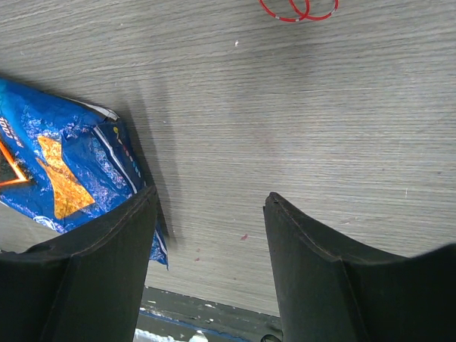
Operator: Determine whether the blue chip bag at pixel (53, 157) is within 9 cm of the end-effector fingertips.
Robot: no
